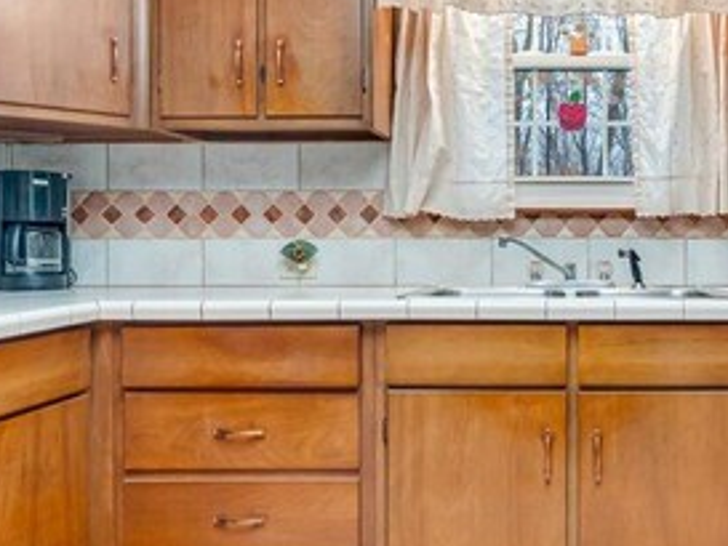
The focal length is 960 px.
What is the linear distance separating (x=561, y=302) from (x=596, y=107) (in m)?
0.86

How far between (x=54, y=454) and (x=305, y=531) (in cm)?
56

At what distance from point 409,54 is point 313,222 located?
561 mm

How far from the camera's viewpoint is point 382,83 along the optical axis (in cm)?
257

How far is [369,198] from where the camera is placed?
112 inches

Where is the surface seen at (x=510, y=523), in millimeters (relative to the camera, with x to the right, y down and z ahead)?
(336, 571, 2185)

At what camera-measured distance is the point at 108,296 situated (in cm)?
248

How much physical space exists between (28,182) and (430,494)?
1.35 metres

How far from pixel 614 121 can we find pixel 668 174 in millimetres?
249

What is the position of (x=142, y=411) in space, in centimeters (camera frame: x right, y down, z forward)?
(-49, 32, 236)

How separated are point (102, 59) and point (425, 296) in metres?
1.04

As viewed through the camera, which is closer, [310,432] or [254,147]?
[310,432]

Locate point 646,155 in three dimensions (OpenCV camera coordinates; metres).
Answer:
(0.80, -0.33, 2.63)

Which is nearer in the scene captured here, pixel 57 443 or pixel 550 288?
pixel 57 443

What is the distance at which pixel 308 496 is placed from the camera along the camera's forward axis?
7.49 feet

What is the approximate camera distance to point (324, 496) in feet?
7.47

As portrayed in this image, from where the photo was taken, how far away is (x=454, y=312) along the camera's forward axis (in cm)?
217

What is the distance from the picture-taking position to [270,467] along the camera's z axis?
2.30 meters

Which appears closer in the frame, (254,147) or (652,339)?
(652,339)

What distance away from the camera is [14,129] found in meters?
2.75

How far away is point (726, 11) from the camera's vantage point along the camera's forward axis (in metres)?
2.36
